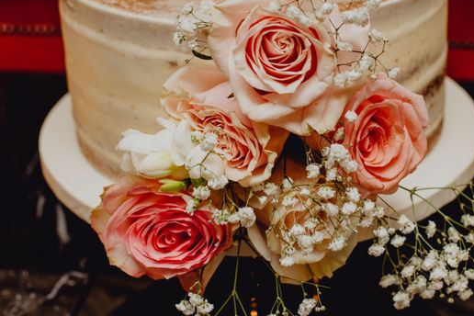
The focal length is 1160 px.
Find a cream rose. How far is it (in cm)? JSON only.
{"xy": [276, 64], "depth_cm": 62.4}
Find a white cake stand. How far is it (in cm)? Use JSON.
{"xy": [428, 173], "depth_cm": 77.2}
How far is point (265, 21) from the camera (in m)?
0.622
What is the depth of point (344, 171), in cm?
65.1
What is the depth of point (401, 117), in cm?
66.1
